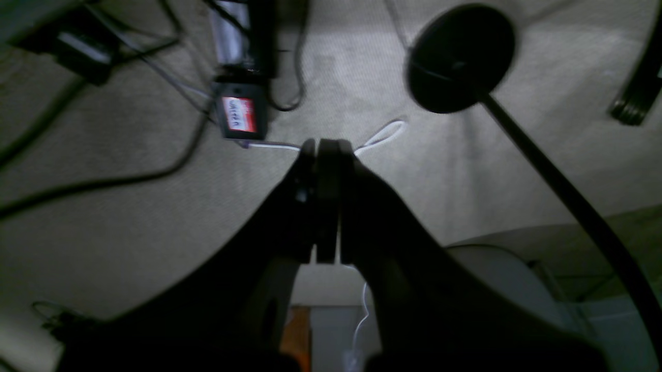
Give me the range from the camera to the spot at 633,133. Approx. 0.598 metres.
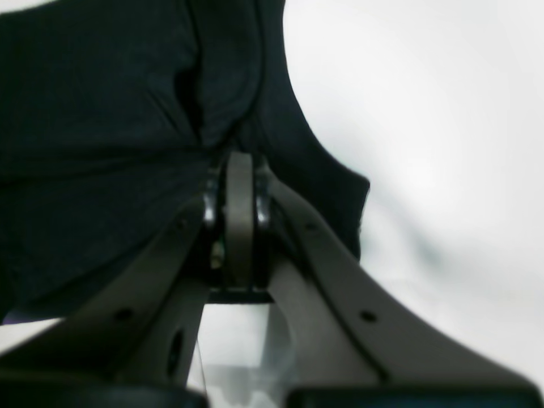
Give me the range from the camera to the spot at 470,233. Approx. 0.171 metres.
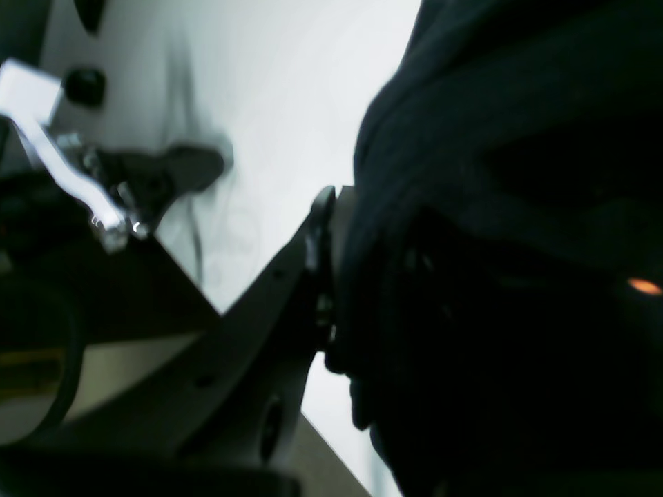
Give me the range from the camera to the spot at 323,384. Approx. 0.272 metres.
